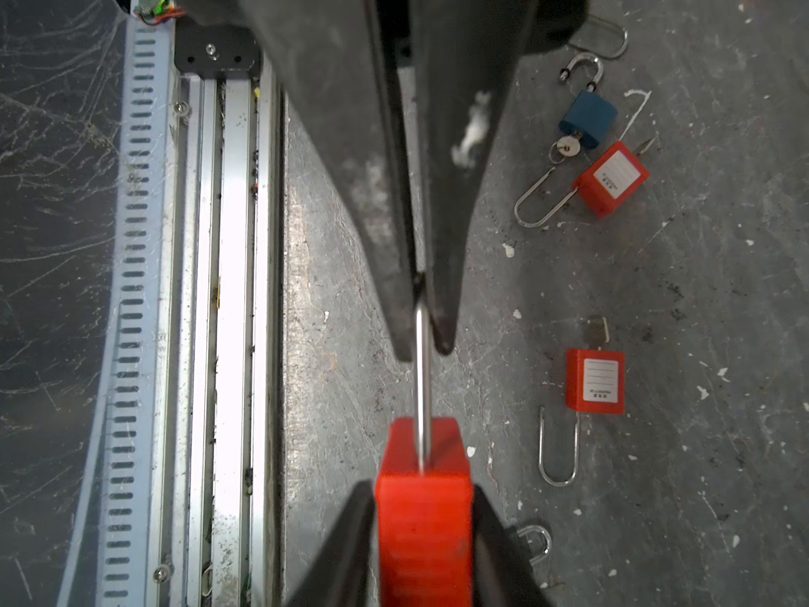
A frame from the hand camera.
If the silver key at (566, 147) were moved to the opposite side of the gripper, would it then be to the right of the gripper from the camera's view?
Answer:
No
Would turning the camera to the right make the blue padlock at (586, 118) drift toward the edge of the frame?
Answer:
No
